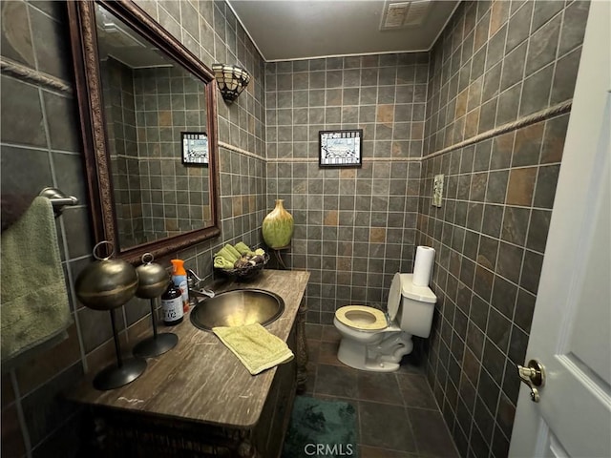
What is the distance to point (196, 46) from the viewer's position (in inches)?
48.1

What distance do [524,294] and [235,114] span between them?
179 centimetres

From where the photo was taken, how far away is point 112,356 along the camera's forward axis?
32.4 inches

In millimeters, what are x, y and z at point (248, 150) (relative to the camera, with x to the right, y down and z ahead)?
(-439, -609, 1893)

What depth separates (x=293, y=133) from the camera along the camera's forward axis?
225 cm

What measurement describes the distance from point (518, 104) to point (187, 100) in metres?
1.43

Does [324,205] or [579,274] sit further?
[324,205]

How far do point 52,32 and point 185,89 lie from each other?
573mm

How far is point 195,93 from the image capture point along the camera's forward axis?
1.24 meters

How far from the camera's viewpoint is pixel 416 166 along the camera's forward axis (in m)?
2.13

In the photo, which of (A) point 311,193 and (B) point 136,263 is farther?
(A) point 311,193

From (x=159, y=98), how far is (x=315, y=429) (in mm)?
1868

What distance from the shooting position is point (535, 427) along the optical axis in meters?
0.61

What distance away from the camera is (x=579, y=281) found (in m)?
0.49

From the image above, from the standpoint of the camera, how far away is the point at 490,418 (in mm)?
1044

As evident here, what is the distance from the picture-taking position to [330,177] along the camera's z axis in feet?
7.38

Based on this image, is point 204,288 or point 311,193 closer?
point 204,288

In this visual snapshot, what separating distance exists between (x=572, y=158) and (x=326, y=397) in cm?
175

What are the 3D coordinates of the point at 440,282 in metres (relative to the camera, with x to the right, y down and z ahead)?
(0.90, 0.36, 1.62)

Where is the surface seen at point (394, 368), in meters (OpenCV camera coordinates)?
(0.69, 1.09, 1.90)

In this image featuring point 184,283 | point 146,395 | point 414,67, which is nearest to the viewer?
point 146,395

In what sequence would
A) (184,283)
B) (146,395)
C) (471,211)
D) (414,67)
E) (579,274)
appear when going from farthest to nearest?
1. (414,67)
2. (471,211)
3. (184,283)
4. (146,395)
5. (579,274)

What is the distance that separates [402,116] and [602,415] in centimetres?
214
